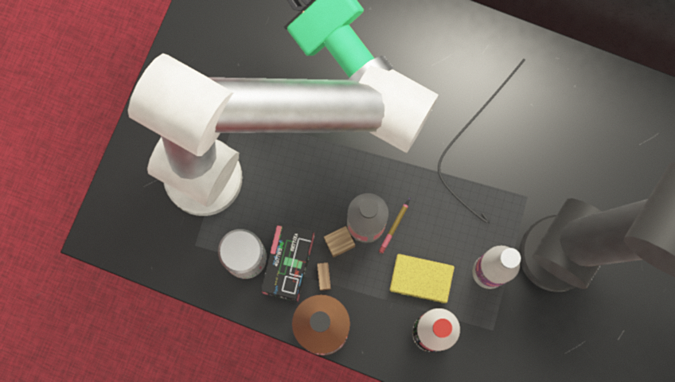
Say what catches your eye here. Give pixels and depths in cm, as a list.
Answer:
- block (339,241): 183.3 cm

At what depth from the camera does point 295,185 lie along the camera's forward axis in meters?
1.882

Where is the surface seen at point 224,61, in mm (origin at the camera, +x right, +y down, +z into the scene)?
(-205, -235, 1921)

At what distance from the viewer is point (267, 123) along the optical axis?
4.992 ft

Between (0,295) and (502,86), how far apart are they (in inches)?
57.33

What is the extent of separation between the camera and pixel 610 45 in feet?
6.961

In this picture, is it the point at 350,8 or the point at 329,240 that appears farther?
the point at 329,240

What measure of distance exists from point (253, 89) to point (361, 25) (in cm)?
48.3

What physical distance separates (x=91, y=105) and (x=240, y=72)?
3.149ft

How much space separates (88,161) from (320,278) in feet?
3.657

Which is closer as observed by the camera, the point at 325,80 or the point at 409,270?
the point at 325,80

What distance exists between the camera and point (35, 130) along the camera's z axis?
274.6cm

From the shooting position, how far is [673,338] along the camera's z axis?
6.027 feet

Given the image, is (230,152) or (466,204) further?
(466,204)

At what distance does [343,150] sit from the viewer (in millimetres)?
1893

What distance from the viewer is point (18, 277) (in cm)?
268.2

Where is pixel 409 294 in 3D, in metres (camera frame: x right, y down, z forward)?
(0.125, 0.180, 1.826)

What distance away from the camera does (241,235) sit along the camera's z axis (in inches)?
69.14
